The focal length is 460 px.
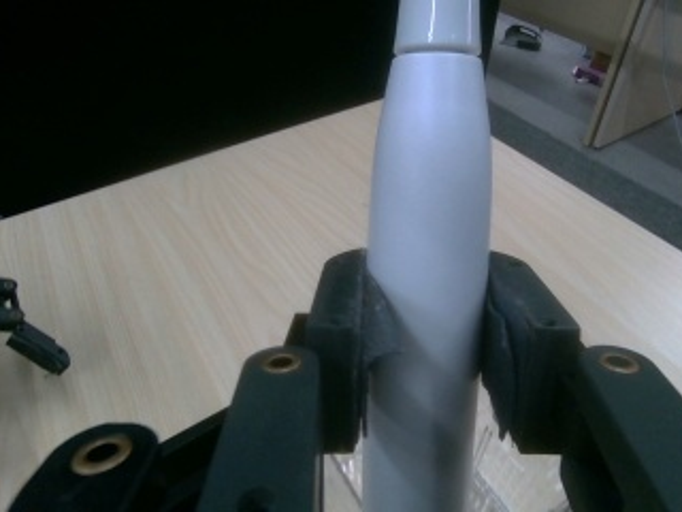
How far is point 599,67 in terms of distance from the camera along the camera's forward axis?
1.779 m

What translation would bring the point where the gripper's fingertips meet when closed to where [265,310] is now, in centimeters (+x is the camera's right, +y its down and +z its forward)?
(-7.9, 3.8, 27.3)

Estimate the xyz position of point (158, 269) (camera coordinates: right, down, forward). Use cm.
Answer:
(-16.2, 1.2, 42.8)

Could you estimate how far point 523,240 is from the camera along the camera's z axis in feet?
1.377

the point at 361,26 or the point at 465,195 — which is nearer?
the point at 465,195

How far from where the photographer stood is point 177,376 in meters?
0.347

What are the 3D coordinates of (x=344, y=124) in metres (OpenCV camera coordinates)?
(0.005, -0.166, 0.588)

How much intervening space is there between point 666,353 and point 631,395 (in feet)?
1.114

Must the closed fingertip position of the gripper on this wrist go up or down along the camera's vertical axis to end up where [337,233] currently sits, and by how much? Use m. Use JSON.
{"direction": "up", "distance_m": 0.028}

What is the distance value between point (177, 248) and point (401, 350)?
1.295 ft

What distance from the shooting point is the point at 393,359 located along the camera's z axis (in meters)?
0.088

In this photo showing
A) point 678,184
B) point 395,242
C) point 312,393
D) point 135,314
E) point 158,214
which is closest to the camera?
point 312,393

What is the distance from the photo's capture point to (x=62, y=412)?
0.335 meters

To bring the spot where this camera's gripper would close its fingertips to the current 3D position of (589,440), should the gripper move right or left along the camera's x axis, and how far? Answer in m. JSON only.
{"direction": "right", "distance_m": 0.018}

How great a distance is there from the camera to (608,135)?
144.9cm

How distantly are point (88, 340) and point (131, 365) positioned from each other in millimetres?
49

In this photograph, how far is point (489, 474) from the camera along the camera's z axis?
271mm

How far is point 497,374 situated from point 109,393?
33.3cm

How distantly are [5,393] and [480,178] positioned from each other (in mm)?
393

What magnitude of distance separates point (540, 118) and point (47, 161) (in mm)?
1560

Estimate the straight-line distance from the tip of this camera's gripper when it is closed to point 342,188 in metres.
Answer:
0.392

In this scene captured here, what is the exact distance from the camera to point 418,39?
0.080 meters

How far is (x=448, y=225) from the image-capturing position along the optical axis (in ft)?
0.268

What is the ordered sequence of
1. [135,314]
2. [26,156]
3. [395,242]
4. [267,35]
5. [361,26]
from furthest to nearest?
[361,26], [267,35], [26,156], [135,314], [395,242]

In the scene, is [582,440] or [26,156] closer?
[582,440]

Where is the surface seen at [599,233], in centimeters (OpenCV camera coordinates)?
(24.5, -2.1, 41.8)

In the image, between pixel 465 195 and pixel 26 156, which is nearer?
pixel 465 195
